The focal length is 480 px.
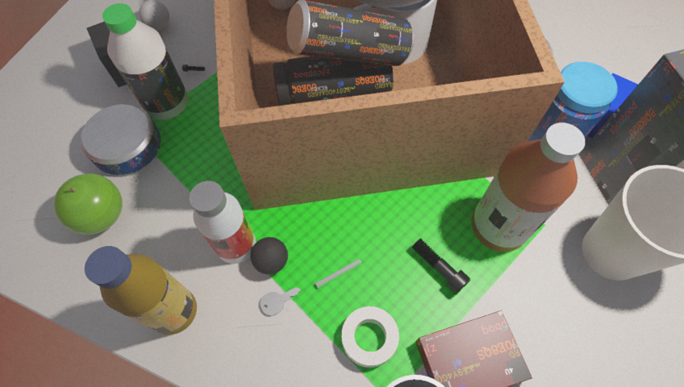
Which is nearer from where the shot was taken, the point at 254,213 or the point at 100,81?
the point at 254,213

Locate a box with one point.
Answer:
(474, 354)

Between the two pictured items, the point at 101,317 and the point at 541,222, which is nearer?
the point at 541,222

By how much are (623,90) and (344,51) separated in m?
0.332

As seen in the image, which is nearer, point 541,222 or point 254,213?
point 541,222

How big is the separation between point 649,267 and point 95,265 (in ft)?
1.579

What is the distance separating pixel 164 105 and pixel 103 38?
0.387 feet

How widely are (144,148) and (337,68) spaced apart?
244 mm

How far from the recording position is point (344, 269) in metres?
0.511

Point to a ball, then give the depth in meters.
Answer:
(269, 255), 0.485 meters

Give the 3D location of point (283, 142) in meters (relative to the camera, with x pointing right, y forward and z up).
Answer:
(-0.053, 0.432, 0.047)

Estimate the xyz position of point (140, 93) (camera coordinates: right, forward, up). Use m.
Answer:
(-0.237, 0.560, 0.118)

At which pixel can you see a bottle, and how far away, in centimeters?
(222, 222), 43.7 centimeters

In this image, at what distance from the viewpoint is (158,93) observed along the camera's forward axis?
56.3cm

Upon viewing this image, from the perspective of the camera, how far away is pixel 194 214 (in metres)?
0.441

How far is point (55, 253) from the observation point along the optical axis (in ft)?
1.737

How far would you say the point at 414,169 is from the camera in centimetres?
51.9

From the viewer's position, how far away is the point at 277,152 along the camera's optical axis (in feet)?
1.463

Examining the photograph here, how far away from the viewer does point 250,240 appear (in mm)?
505

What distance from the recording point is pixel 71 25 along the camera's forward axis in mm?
682
